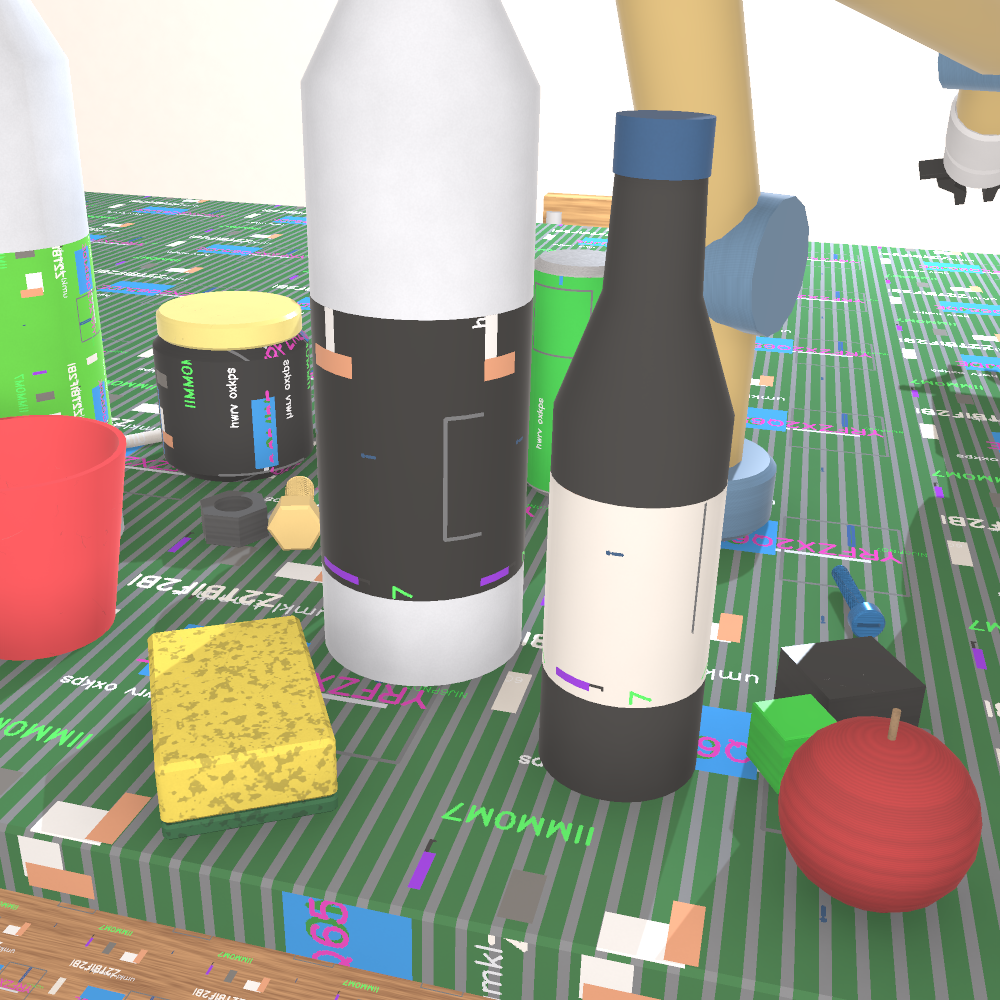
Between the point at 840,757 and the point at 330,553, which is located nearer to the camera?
the point at 840,757

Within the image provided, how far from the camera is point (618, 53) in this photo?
3.44 metres

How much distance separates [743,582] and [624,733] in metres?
0.19

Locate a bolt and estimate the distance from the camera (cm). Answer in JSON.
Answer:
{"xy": [859, 611], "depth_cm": 51.4}

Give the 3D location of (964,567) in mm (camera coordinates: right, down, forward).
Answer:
(238, 35, 587)

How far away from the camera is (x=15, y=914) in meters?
1.57

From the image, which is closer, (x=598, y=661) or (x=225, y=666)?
(x=598, y=661)

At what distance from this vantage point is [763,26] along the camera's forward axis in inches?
130.60

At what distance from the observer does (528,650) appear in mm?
502

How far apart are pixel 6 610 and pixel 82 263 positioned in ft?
0.55

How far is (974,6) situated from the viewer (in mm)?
682

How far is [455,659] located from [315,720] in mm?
88

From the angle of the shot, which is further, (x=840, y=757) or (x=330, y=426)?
(x=330, y=426)

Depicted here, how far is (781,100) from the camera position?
3383mm

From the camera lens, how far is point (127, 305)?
3.397ft

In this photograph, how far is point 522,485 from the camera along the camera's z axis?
0.47m

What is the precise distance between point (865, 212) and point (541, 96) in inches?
41.28

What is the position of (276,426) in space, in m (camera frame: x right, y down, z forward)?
(-0.129, -0.042, 0.660)
